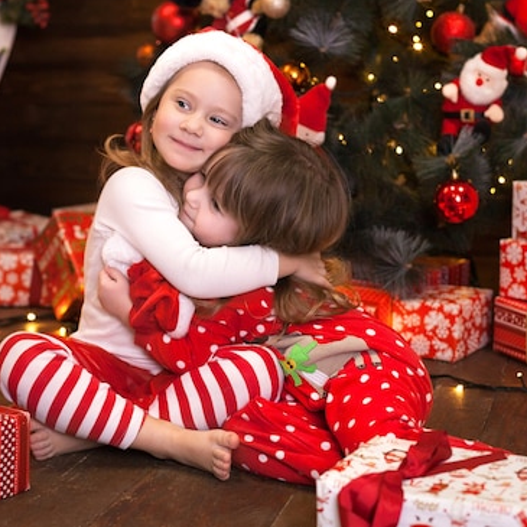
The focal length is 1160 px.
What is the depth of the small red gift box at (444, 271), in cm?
266.4
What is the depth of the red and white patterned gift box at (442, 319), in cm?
236.1
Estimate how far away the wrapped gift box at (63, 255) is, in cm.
274.6
